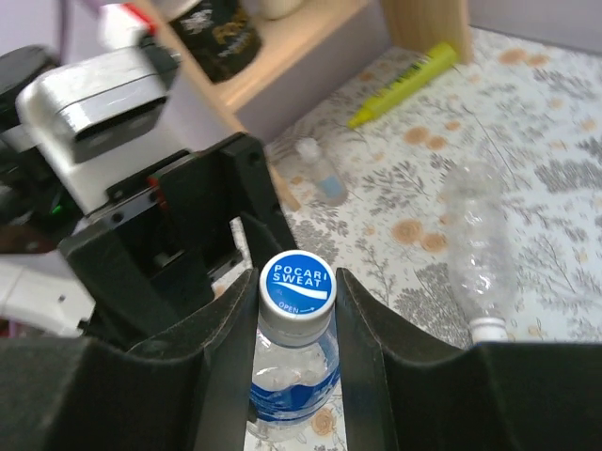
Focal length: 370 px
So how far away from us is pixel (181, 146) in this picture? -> 20.0 cm.
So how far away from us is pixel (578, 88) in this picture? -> 49.8 cm.
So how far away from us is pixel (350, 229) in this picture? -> 53.7 cm.
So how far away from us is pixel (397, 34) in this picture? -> 71.6 cm.
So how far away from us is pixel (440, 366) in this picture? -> 4.3 cm.
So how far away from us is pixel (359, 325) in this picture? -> 8.9 cm.
